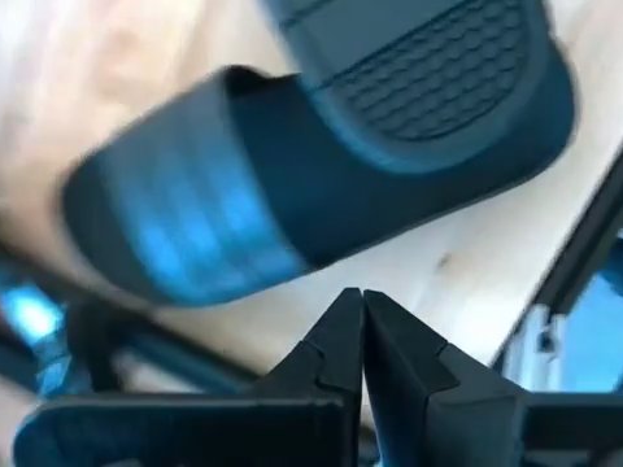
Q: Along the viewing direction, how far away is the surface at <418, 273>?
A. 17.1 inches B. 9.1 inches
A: B
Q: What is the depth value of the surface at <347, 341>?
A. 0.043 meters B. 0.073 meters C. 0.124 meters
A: B
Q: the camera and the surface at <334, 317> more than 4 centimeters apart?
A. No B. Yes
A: B
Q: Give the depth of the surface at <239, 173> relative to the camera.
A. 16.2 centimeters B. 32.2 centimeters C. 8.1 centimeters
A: A
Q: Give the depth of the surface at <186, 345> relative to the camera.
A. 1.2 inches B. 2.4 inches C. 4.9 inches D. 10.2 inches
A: D
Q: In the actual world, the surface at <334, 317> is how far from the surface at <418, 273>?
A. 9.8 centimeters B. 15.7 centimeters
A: B
